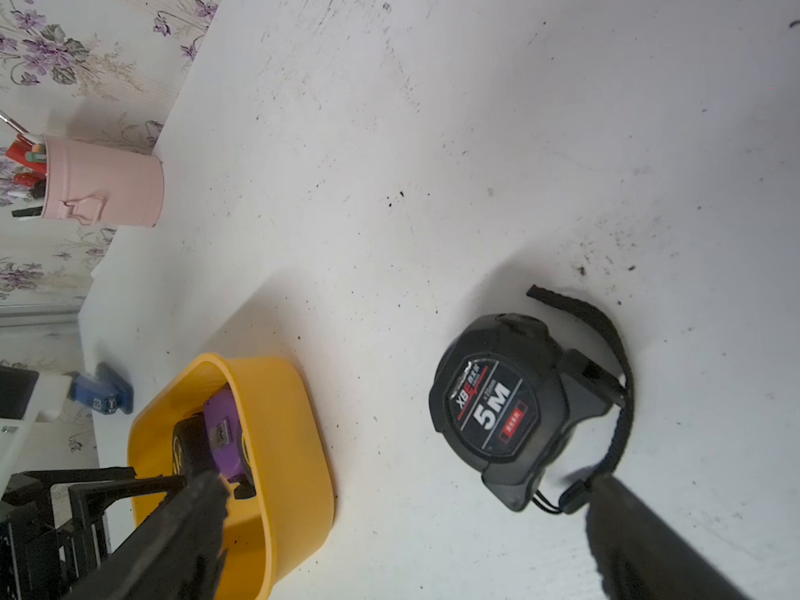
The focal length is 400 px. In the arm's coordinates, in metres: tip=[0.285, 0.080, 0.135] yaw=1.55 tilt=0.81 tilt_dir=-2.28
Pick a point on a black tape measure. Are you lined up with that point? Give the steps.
Black tape measure: at (516, 388)
Where the gripper would land if it went straight down: (541, 404)
Error right in the image ≈ -0.011 m
Error up in the image ≈ 0.004 m
Image right, in the arm's axes = (cos(yaw), sin(yaw)) = (cos(1.55), sin(1.55)) = (0.021, 1.000)
Image up, in the arm's axes = (-sin(yaw), cos(yaw)) = (-1.000, 0.021)
Move = error right · image right + error up · image up = -0.011 · (0.021, 1.000) + 0.004 · (-1.000, 0.021) = (-0.004, -0.011) m
Goal = tip + move = (0.285, 0.080) + (-0.004, -0.011) = (0.281, 0.069) m
Length of the move = √((-0.004)² + (-0.011)²) = 0.012 m
Lined up (within 0.02 m)? 0.012 < 0.02, so yes
